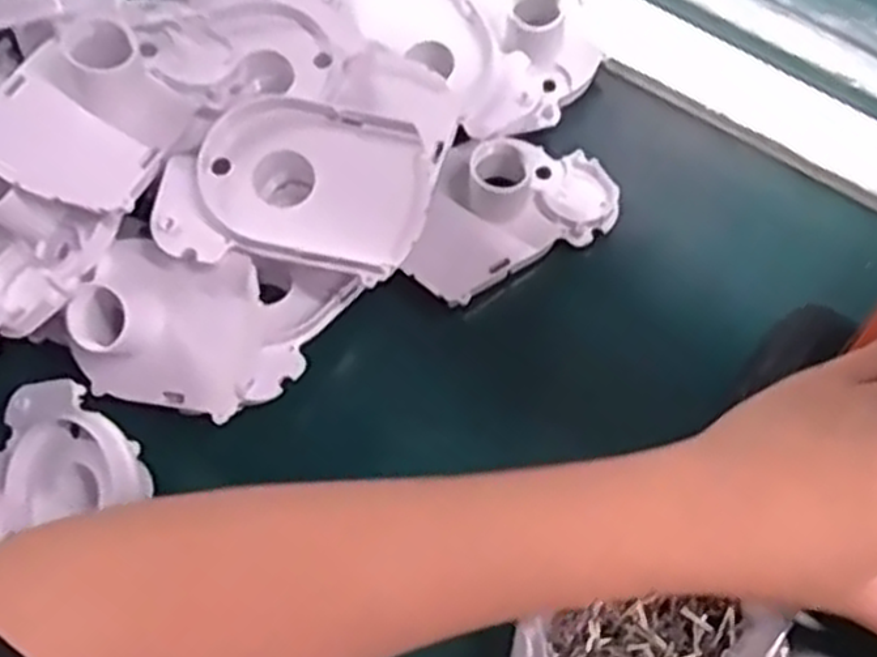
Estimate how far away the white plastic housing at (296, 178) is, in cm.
37.8
